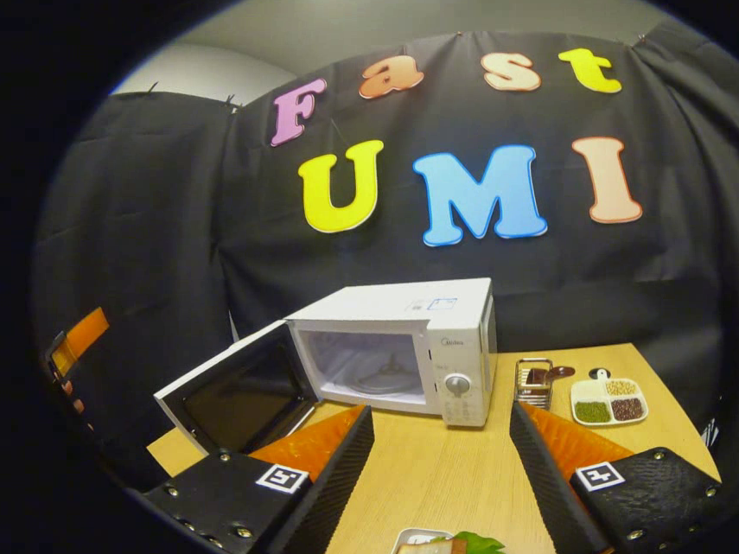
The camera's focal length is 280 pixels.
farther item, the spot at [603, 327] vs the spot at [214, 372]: The spot at [603, 327]
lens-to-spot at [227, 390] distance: 38.1 centimetres
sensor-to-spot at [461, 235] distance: 71.8 centimetres
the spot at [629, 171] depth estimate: 45.7 centimetres
